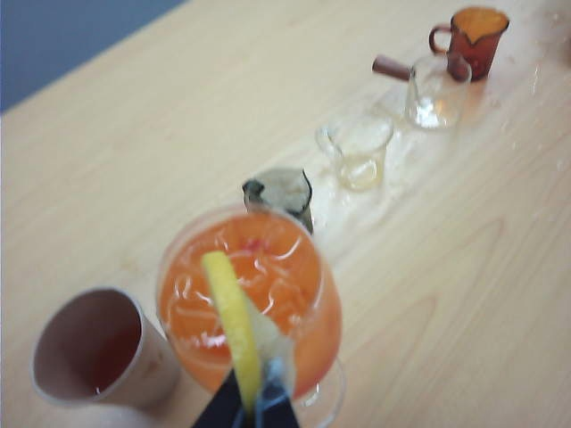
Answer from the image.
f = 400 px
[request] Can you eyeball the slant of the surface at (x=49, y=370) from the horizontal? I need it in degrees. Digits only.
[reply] 81
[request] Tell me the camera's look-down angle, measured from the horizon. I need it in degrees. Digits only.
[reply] 55
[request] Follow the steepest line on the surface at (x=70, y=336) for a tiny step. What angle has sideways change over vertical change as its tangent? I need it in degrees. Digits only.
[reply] 8
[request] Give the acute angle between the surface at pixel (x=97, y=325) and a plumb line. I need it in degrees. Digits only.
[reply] 6
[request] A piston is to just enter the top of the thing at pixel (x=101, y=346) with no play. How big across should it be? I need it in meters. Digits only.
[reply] 0.069
